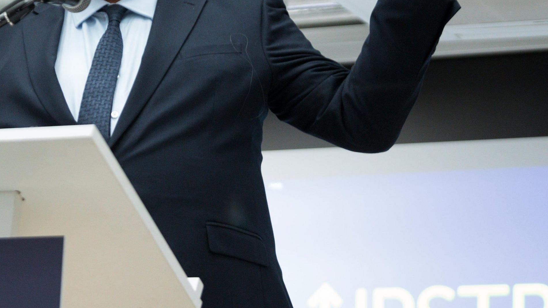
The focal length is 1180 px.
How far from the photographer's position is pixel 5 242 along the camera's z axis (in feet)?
3.71

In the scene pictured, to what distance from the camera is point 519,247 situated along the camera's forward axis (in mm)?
4963

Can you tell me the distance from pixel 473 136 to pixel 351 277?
2.79ft

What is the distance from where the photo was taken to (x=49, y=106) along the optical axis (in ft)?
5.05

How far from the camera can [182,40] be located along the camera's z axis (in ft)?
5.18

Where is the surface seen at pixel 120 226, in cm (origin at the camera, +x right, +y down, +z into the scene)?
(-15, 7, 115)

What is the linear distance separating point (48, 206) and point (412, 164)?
4.16 meters

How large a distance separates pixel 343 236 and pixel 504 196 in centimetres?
71

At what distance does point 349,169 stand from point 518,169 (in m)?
0.73

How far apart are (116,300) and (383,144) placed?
43 cm

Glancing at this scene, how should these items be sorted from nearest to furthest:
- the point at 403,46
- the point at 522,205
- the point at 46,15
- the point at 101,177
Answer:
1. the point at 101,177
2. the point at 403,46
3. the point at 46,15
4. the point at 522,205

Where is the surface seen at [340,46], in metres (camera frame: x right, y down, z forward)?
(0.30, -0.49, 5.39)

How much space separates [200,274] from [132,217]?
34 centimetres

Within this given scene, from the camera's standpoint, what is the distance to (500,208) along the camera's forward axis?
5.06m

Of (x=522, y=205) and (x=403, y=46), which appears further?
(x=522, y=205)

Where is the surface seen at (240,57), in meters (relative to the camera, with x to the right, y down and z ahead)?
(-0.05, -0.13, 1.58)

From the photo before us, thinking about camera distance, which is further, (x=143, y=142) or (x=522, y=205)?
(x=522, y=205)

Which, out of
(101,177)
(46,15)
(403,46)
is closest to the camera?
(101,177)

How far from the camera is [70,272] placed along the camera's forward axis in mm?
1272

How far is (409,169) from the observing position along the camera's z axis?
5.24 meters

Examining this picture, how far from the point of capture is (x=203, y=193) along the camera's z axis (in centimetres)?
148

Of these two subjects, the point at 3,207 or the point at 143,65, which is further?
the point at 143,65

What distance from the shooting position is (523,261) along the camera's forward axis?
4943 millimetres
